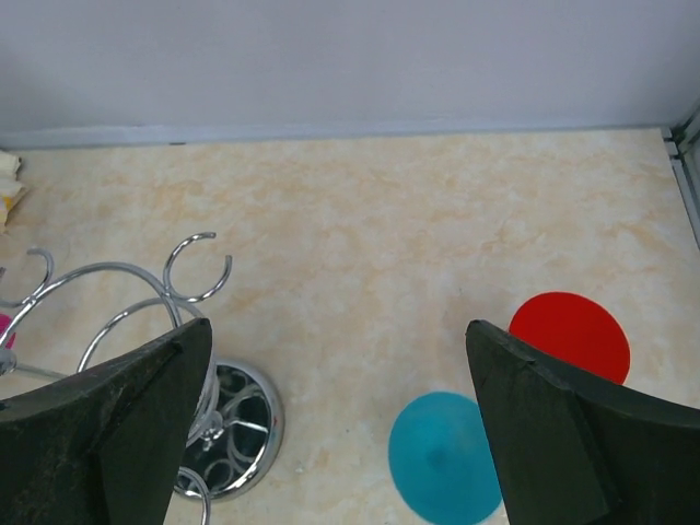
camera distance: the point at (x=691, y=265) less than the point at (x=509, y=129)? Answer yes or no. yes
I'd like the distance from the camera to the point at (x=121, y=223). 596 millimetres
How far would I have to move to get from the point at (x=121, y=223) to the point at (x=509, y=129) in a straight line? 556 millimetres
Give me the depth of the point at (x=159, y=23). 500 millimetres
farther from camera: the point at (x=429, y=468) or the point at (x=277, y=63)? the point at (x=277, y=63)
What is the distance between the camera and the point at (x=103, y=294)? 552 millimetres
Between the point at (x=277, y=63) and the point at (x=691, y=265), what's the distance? 551 millimetres
